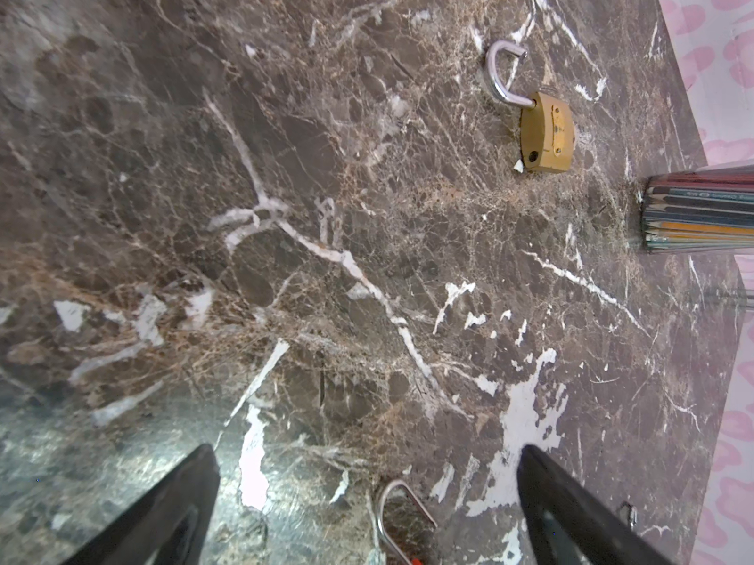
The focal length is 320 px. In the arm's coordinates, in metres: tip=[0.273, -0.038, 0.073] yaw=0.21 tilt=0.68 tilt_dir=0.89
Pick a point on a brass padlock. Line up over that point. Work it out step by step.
Brass padlock: pixel (547, 120)
Where the gripper would land: (286, 389)
Offset right in the image ≈ 0.178 m
Offset up in the image ≈ 0.147 m
Image right, in the arm's axes = (cos(yaw), sin(yaw)) = (cos(0.21), sin(0.21)) = (0.978, 0.208)
Image up, in the arm's axes = (-sin(yaw), cos(yaw)) = (-0.208, 0.978)
Move = offset right * image right + offset up * image up = 0.178 * (0.978, 0.208) + 0.147 * (-0.208, 0.978) = (0.144, 0.181) m
Target = tip + move = (0.273, -0.038) + (0.144, 0.181) = (0.417, 0.143) m
Length of the move = sqrt(0.144^2 + 0.181^2) = 0.231 m
Already lined up (within 0.02 m)? 0.231 >= 0.02, so no
